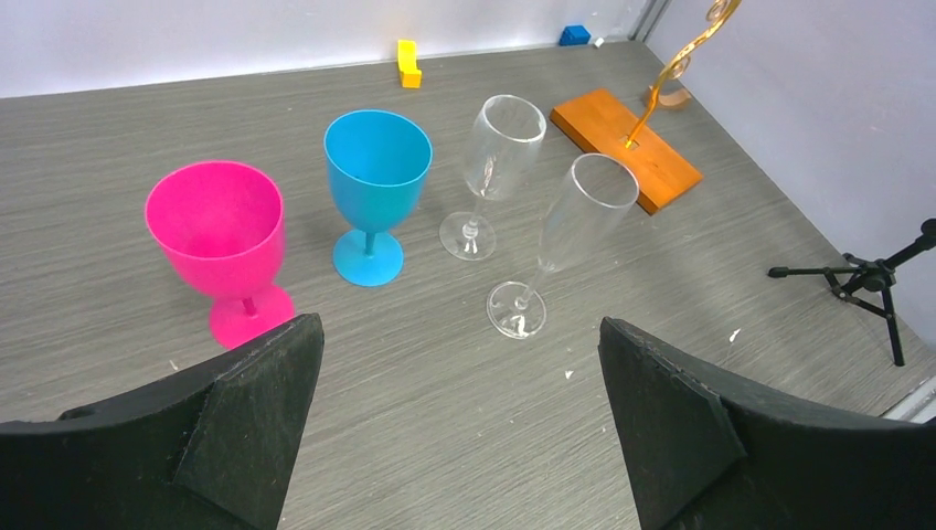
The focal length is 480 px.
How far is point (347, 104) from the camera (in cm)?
63.1
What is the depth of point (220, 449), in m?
0.088
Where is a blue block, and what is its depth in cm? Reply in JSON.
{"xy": [576, 35], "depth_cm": 83.5}
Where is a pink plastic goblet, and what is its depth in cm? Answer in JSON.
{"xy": [215, 209], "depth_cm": 36.2}
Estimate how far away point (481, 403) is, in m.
0.455
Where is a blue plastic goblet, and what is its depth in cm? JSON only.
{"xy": [379, 148], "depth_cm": 42.0}
